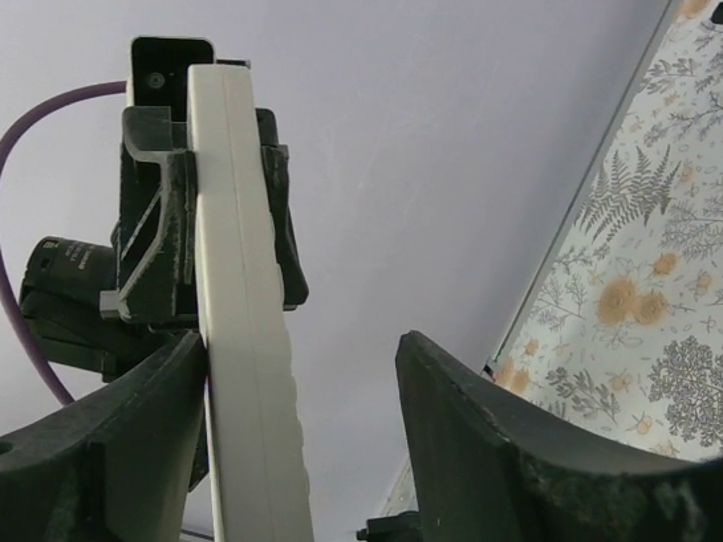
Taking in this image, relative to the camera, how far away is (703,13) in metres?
0.567

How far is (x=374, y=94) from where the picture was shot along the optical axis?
66.8cm

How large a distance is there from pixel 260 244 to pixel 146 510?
75 mm

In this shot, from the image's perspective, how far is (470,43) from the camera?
674 millimetres

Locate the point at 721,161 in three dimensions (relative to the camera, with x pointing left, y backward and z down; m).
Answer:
(-0.285, -0.483, -0.088)

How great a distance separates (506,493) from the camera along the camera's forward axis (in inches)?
2.82

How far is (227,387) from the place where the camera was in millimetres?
131

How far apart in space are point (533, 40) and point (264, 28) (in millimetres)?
312

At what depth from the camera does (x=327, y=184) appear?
2.245 ft

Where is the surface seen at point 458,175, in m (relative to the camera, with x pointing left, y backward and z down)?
(-0.115, -0.711, -0.116)

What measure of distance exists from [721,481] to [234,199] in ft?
0.432

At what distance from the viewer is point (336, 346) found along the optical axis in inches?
29.15

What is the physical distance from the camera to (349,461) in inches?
31.03

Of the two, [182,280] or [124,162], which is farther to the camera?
[124,162]

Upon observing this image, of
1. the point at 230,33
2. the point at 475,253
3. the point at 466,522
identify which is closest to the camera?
the point at 466,522

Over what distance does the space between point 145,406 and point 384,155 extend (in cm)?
62.1

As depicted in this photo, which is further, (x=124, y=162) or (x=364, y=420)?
(x=364, y=420)

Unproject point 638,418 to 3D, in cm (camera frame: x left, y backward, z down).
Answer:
(-21.5, -46.7, 11.5)

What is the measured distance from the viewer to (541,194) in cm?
73.7

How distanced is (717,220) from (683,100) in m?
0.146

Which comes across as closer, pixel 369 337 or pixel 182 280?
pixel 182 280

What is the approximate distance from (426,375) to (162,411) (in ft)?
0.169

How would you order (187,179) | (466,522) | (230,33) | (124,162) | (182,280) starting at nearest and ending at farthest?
(466,522) < (187,179) < (182,280) < (124,162) < (230,33)
